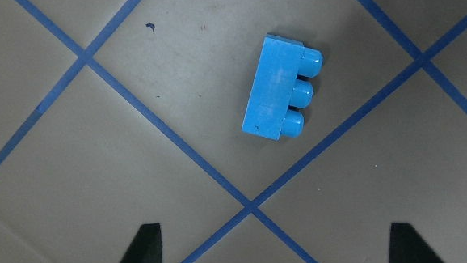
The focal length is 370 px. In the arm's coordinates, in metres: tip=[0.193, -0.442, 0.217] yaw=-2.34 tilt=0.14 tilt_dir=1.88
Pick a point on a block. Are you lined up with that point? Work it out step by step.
Block: at (280, 91)
Where the gripper would land: (277, 105)
Gap right in the image ≈ 0.004 m
Gap up in the image ≈ 0.013 m
Image right, in the arm's axes = (cos(yaw), sin(yaw)) = (cos(-2.34), sin(-2.34)) = (-0.696, -0.718)
Image up, in the arm's axes = (-sin(yaw), cos(yaw)) = (0.718, -0.696)
Move = gap right × image right + gap up × image up = 0.004 × (-0.696, -0.718) + 0.013 × (0.718, -0.696) = (0.007, -0.012) m
New position = tip + move = (0.193, -0.442) + (0.007, -0.012) = (0.200, -0.454) m
Distance to move = √(0.007² + (-0.012)²) = 0.014 m
Lined up (within 0.02 m)? 0.014 < 0.02, so yes
